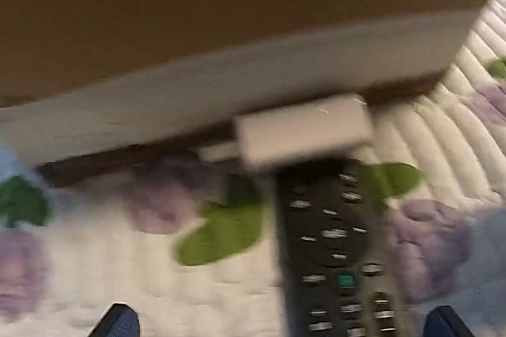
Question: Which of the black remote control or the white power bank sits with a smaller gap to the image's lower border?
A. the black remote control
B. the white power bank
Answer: A

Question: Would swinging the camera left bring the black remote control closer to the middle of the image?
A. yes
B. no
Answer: B

